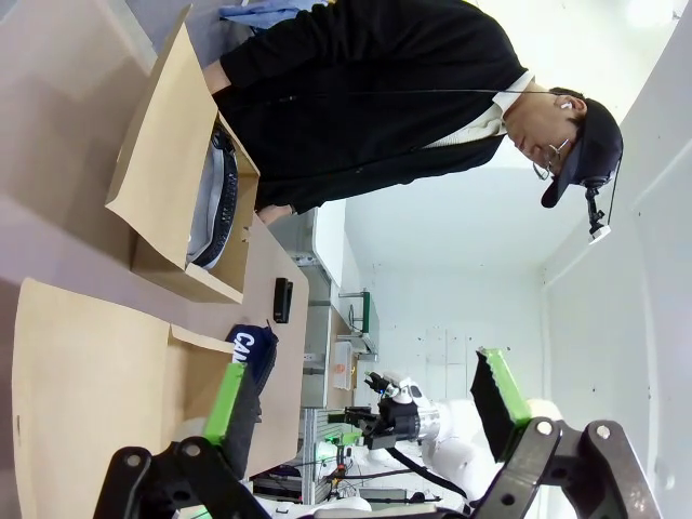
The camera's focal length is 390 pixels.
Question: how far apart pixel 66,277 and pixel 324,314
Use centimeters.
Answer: 189 centimeters

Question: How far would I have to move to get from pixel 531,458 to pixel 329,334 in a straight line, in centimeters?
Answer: That's roughly 212 centimeters.

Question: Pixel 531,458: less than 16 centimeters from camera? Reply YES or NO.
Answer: YES.

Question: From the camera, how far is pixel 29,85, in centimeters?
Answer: Estimated at 27 centimeters.

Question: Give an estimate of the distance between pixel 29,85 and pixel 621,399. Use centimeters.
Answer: About 292 centimeters, straight-line.

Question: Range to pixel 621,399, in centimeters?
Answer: Looks like 200 centimeters.

